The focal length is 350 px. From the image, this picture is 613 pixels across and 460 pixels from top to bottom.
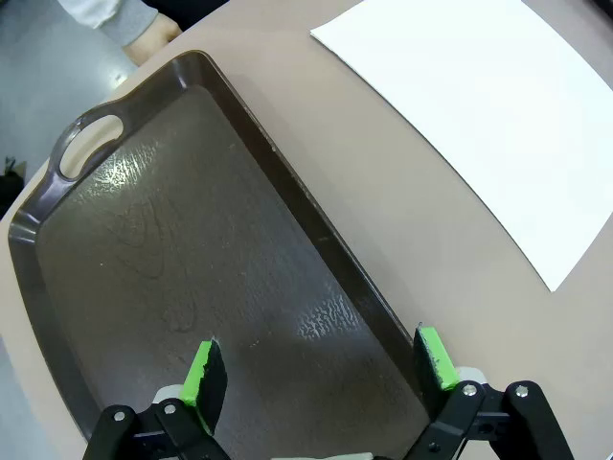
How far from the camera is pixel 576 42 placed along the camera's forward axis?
238 mm

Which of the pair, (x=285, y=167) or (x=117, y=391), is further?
(x=117, y=391)

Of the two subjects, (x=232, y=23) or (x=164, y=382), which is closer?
(x=164, y=382)

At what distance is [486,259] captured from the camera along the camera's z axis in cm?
22.6

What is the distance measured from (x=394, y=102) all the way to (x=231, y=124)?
13.1cm

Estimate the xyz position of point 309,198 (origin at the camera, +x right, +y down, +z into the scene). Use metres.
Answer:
(0.003, -0.021, 0.220)

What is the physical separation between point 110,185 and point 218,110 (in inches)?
4.72

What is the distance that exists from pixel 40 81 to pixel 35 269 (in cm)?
211.8

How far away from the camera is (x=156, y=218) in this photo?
264 millimetres

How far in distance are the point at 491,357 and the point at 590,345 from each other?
0.097m

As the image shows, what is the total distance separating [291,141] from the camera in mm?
260

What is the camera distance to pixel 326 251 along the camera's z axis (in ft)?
0.769

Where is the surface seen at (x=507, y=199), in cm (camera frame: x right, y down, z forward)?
(15.2, -2.5, 23.0)

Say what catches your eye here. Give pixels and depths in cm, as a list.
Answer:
- dark brown rectangular plastic tray (173, 249): 25.7 cm

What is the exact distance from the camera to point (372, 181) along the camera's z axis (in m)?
0.247

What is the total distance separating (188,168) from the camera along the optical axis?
26.6 centimetres

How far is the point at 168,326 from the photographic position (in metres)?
0.249

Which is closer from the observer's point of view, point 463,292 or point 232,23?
point 463,292
